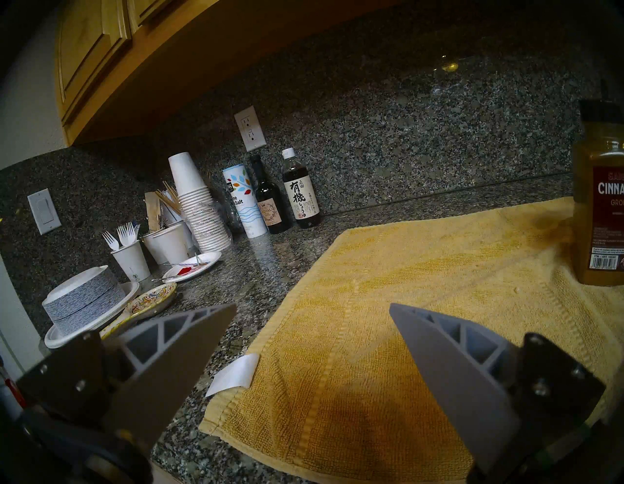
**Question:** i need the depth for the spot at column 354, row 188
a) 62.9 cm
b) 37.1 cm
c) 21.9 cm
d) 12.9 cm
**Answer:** a)

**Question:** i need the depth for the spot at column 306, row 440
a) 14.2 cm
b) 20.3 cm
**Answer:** a)

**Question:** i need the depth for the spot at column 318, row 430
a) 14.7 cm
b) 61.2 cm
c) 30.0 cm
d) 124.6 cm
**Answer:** a)

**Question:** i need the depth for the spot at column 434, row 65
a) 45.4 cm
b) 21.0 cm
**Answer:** a)

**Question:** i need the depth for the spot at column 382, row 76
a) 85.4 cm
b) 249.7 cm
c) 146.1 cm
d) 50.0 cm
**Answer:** d)

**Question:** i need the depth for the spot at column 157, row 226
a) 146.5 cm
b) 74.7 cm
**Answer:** b)

